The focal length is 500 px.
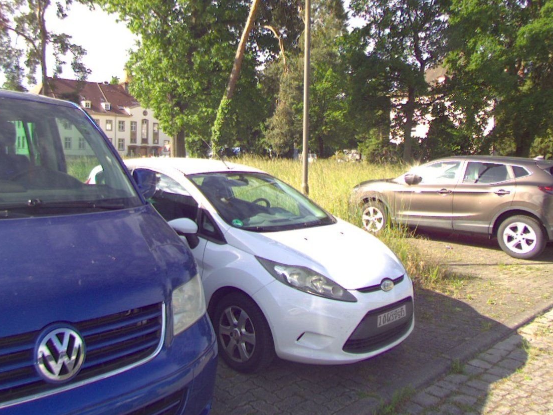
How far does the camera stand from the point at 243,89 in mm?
33794

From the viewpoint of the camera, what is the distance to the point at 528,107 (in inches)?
1692

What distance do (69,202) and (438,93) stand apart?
4011 cm

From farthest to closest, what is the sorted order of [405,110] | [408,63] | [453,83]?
[405,110], [453,83], [408,63]

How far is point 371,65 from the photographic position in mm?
38069

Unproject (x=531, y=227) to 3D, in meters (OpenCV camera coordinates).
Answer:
(3.99, 0.28, 8.32)

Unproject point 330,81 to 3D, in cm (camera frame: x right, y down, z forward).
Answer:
(612, -1414, 5736)

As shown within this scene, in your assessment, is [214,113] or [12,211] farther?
[214,113]

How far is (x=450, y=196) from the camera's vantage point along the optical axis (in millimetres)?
9059

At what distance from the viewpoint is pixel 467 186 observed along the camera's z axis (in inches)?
351

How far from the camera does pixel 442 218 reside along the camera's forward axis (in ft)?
30.3

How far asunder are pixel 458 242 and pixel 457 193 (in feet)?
3.03

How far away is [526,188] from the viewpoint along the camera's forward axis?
832 centimetres

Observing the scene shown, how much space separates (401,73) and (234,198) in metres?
35.8

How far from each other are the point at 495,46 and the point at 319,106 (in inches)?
832

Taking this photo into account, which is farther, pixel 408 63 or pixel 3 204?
pixel 408 63

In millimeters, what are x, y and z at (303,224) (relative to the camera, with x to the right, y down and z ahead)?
(212, 128, 4158)

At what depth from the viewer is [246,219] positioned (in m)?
4.30

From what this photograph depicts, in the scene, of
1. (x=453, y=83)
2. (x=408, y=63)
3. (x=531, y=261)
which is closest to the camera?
(x=531, y=261)

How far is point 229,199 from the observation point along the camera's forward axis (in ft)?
18.3

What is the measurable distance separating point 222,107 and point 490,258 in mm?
25580

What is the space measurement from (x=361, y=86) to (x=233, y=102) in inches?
449

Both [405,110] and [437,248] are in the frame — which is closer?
[437,248]
